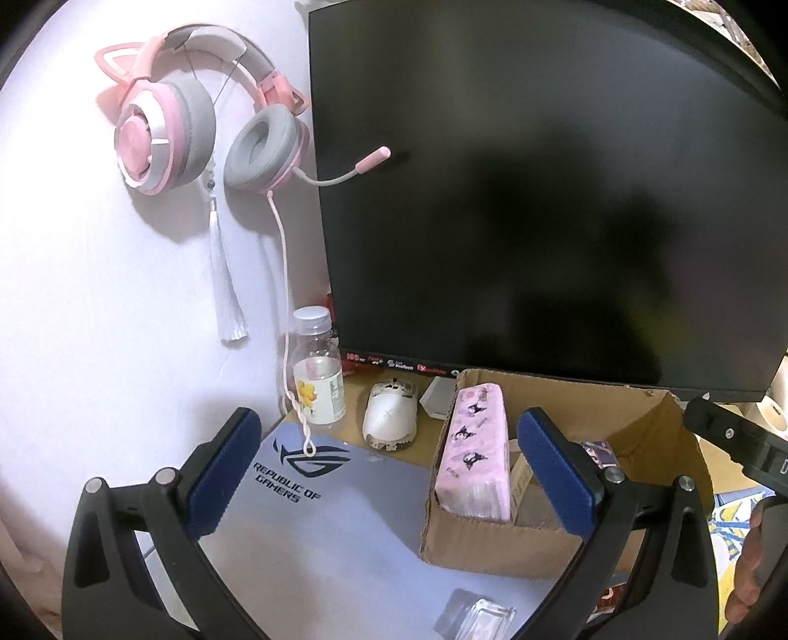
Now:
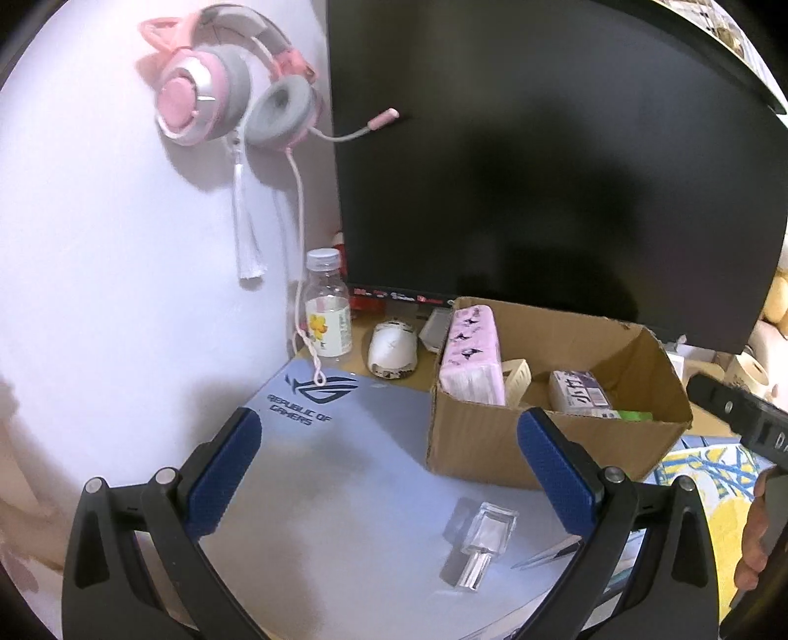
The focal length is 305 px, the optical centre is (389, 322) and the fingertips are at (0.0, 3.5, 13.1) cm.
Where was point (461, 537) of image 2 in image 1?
[455, 630]
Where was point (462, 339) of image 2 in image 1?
[465, 436]
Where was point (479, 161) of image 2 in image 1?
[485, 204]
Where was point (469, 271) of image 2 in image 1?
[475, 333]
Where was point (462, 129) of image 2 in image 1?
[464, 169]
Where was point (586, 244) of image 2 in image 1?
[606, 295]
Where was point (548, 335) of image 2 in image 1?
[562, 407]
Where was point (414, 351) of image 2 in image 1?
[414, 419]
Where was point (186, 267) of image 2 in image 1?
[159, 329]
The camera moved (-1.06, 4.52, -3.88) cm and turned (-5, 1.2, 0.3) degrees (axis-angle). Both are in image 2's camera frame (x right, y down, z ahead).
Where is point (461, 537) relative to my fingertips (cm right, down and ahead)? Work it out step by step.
Same point in image 1: (455, 630)
Lens distortion: too large to triangulate
Depth by eye ≈ 19.2 cm
Right of the camera ≈ 5.7 cm
Down from the camera ≈ 17.0 cm
From the fingertips = (right, down, depth) - fingertips = (5.7, 17.0, 19.2) - (0.0, 3.5, 13.1) = (5.7, 13.5, 6.1) cm
Between the fingers? no
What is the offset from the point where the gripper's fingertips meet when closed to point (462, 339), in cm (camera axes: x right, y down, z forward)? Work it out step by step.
Same point in image 1: (465, 436)
Lens distortion: too large to triangulate
Depth by eye ≈ 23.3 cm
Right of the camera = (x - centre x) · depth / focal length = (462 - 389) · 23.3 / 305 = 5.6 cm
Down from the camera = (y - centre y) · depth / focal length = (339 - 322) · 23.3 / 305 = 1.3 cm
From the fingertips = (right, down, depth) - fingertips = (5.6, 1.3, 23.3) - (0.0, 3.5, 13.1) = (5.6, -2.2, 10.2) cm
Between the fingers? no
